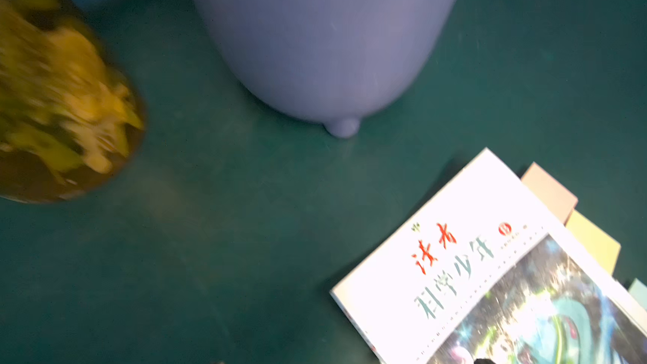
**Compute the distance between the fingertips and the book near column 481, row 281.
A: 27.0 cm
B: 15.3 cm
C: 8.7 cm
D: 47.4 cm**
B

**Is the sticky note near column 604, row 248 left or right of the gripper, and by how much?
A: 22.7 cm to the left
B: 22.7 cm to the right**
B

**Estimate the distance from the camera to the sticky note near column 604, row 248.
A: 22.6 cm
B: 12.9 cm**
A

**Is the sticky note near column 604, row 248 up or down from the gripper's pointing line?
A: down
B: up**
A

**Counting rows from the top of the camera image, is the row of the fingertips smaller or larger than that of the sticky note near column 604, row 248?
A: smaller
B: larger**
B

